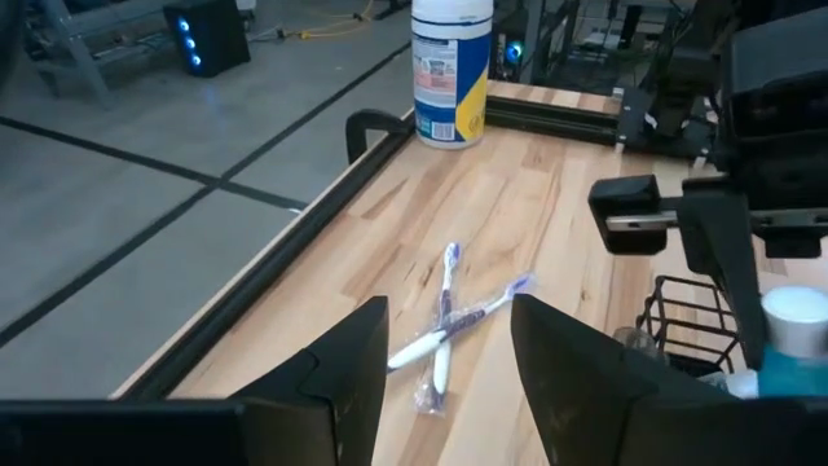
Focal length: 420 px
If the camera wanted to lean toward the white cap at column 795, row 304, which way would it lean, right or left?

right

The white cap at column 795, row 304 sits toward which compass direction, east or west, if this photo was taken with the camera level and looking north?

east

